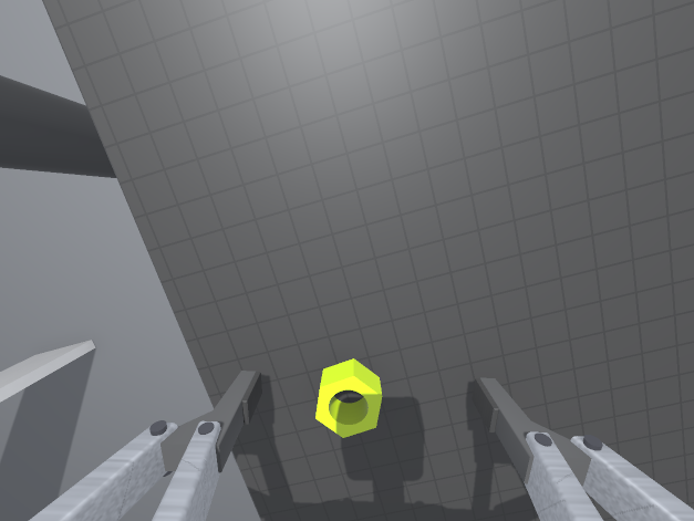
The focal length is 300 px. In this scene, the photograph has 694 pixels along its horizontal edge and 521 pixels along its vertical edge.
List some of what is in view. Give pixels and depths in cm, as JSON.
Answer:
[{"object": "nut", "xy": [349, 413], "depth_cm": 13.0}]

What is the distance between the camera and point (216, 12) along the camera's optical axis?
10.7 centimetres

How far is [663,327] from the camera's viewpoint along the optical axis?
12.6cm

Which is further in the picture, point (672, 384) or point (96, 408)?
point (96, 408)

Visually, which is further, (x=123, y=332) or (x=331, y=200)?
(x=123, y=332)

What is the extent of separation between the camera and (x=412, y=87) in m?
0.11

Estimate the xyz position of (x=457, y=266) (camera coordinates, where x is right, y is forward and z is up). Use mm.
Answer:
(46, 123, -2)

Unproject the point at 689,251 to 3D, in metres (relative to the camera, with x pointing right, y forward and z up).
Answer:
(0.137, 0.120, 0.003)

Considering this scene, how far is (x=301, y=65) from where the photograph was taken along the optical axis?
110 mm

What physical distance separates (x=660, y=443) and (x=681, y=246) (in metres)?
0.09

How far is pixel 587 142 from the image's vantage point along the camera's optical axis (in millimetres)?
112

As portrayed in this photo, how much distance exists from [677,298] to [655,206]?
41mm

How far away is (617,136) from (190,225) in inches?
6.63

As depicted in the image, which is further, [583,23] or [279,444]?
[279,444]

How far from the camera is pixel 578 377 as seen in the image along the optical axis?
0.432 feet

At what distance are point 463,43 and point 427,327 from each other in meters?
0.11

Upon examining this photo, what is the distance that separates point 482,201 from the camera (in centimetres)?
11.8

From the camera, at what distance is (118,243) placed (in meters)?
1.05
